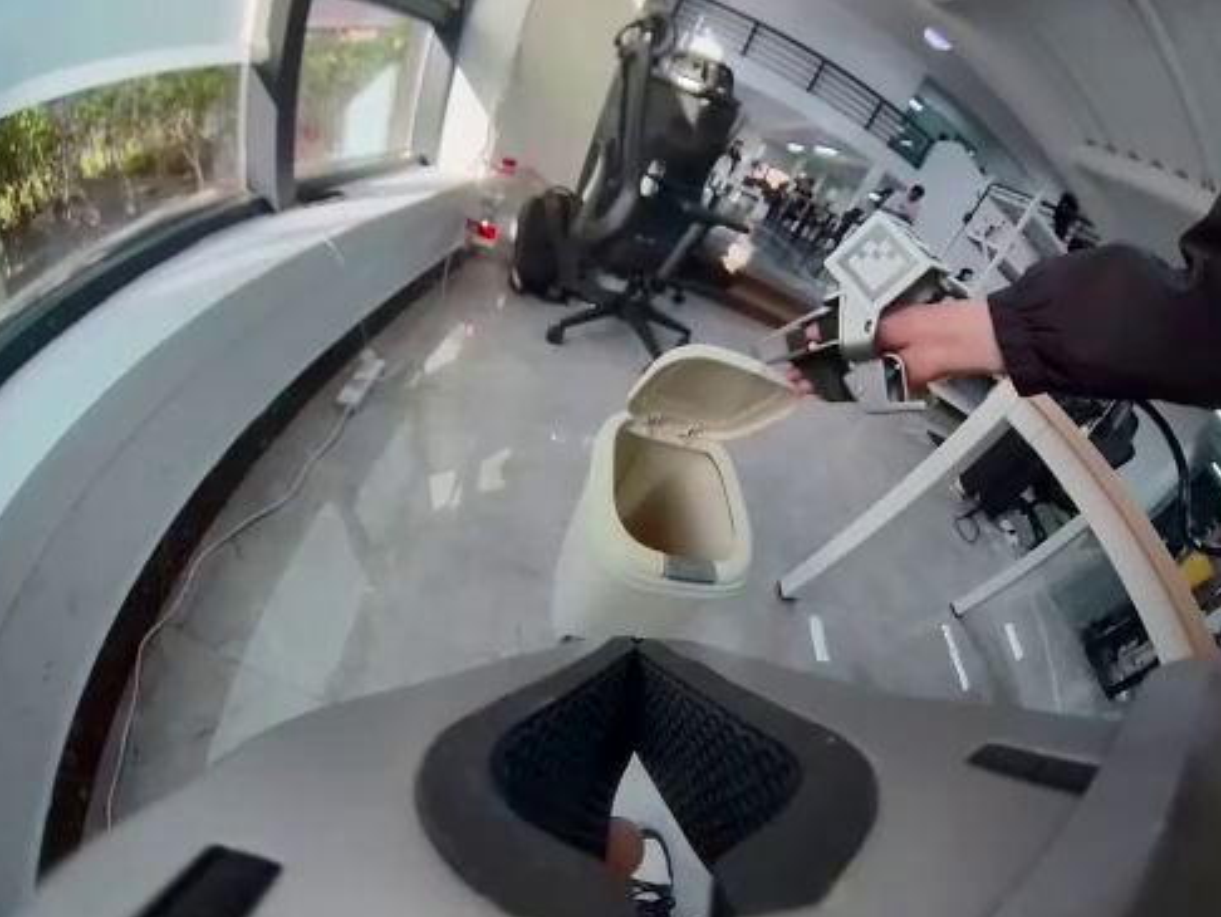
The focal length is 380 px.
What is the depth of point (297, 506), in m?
0.636
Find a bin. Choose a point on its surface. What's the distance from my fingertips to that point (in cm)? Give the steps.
Where the fingertips would meet: pixel (654, 626), depth ≈ 11.0 cm
Bin: pixel (667, 561), depth ≈ 41.7 cm
Ahead = object depth - fingertip depth = 41.7 - 11.0 = 30.7 cm
Right of the fingertips ≈ 3.5 cm
Down from the fingertips ≈ 7.0 cm
Total distance = √(ahead² + right² + down²) = √(30.7² + 3.5² + 7.0²) = 31.7 cm
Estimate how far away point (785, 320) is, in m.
2.409
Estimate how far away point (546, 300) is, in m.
1.553
